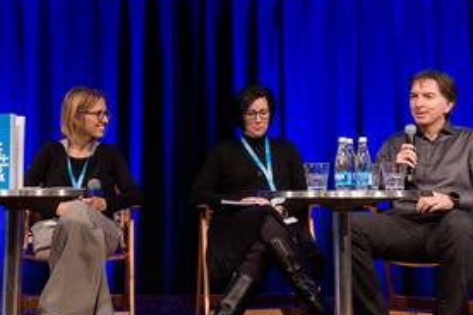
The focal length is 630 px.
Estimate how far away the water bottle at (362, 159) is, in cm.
232.2
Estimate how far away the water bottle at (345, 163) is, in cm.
231.6
